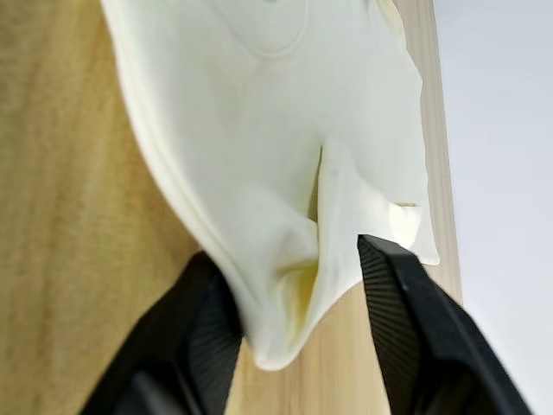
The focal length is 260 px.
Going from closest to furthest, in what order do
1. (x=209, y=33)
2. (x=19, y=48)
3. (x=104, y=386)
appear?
(x=104, y=386), (x=19, y=48), (x=209, y=33)

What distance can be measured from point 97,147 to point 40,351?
5.8 centimetres

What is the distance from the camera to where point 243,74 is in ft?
0.386

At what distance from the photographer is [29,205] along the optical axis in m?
0.069

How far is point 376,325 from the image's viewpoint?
77 millimetres

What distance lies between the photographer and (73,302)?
2.85 inches

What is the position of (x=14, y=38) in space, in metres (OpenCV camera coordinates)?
(-0.073, -0.050, 0.069)

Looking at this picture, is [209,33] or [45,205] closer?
[45,205]

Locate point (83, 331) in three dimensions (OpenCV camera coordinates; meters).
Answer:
(-0.055, 0.031, 0.074)

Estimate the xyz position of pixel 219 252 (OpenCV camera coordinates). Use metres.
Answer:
(-0.017, 0.008, 0.073)

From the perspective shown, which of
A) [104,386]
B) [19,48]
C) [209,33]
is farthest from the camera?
[209,33]

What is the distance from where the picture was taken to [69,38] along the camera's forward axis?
7.8 centimetres

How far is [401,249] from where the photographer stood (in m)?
0.077

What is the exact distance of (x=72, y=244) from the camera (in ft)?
0.238

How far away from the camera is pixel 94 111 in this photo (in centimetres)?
7.9

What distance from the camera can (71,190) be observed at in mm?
75

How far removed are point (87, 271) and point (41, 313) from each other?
0.55 inches

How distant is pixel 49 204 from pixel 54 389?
4.9 cm

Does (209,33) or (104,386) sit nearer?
(104,386)

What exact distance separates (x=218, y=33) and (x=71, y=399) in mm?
135

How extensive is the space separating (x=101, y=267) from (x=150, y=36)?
7.5cm
